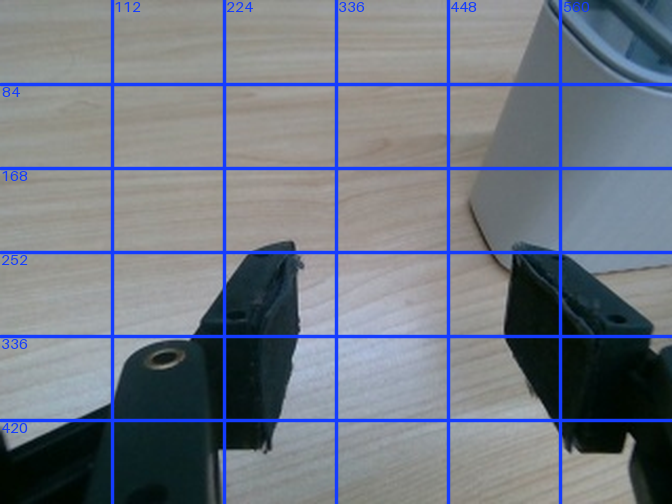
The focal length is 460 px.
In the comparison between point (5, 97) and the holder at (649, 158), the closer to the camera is the holder at (649, 158).
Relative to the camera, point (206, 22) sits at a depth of 35.3 cm.
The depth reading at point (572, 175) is 17.6 cm.
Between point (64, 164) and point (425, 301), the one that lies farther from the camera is point (64, 164).
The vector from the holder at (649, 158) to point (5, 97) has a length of 33.5 cm.
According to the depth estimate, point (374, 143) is 28.3 cm from the camera.
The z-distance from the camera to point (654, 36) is 16.1 cm.
